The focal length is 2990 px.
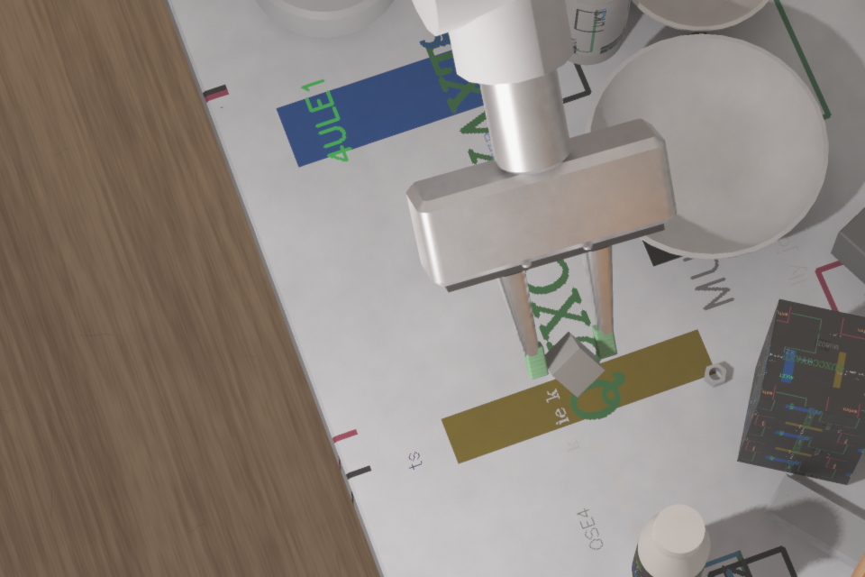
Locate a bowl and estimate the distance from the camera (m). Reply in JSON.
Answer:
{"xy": [723, 140], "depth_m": 1.966}

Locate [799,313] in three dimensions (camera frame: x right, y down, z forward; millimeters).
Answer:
(220, 15, 1792)

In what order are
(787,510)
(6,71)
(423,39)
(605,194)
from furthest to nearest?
1. (6,71)
2. (423,39)
3. (787,510)
4. (605,194)

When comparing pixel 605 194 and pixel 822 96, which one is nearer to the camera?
pixel 605 194

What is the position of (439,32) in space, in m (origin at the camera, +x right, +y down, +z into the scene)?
(0.003, -0.128, 1.490)

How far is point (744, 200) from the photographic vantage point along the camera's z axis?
1.951m

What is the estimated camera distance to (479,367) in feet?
6.277

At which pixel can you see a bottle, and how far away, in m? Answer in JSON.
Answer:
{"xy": [672, 544], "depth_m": 1.762}

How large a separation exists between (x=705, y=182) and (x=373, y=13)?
0.247 m

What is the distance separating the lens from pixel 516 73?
1501mm

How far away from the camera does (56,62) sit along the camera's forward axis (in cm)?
268.4

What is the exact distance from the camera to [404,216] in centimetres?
194.9

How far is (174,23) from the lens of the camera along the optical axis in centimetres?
201.6

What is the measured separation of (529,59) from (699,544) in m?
0.389

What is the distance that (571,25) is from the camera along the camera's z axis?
193.9cm

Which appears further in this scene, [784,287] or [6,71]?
[6,71]

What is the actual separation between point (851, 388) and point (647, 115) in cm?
27.9

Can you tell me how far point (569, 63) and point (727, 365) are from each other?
0.233 metres

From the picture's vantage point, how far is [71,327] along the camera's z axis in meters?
2.596
